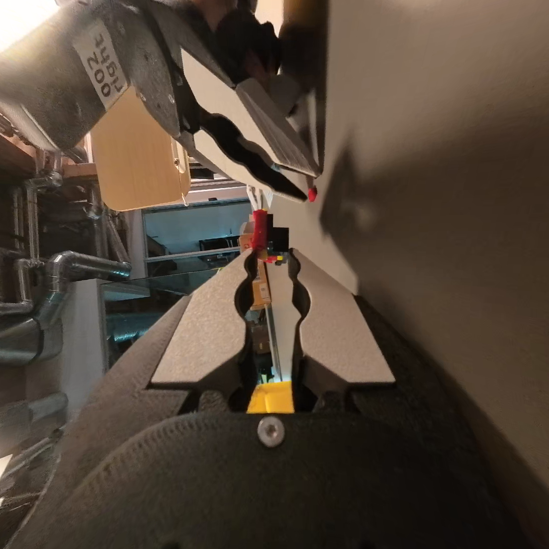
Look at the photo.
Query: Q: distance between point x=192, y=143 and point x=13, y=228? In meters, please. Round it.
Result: 3.51 meters
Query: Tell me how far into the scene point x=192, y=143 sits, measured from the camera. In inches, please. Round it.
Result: 7 inches
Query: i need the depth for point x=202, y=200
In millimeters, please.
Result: 4125 millimeters
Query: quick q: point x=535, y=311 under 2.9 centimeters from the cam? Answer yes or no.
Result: no
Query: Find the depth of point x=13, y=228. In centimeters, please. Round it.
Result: 242 centimeters
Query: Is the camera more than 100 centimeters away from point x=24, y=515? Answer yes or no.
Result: yes
